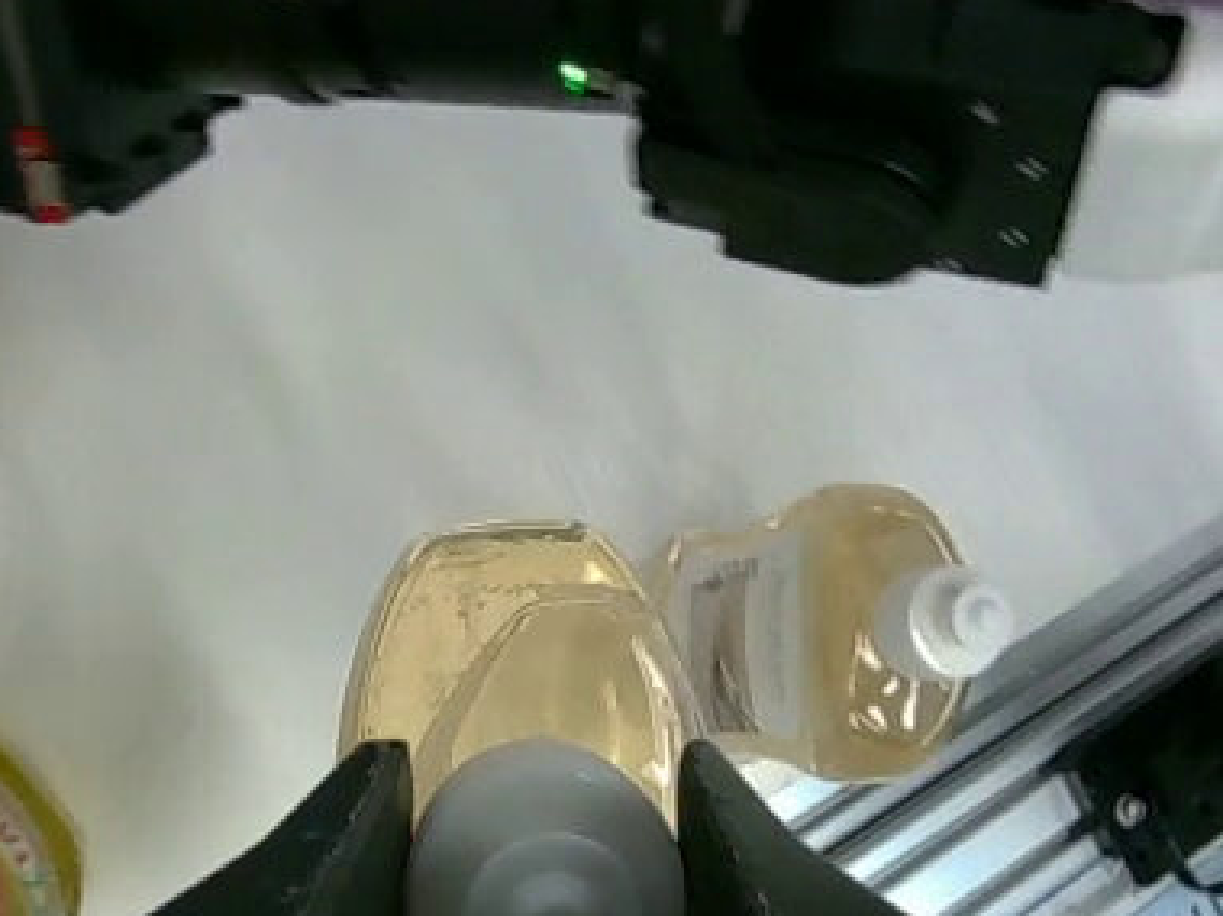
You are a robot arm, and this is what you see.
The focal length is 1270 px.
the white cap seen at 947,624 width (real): 3.5 cm
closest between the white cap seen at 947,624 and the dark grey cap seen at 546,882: The dark grey cap
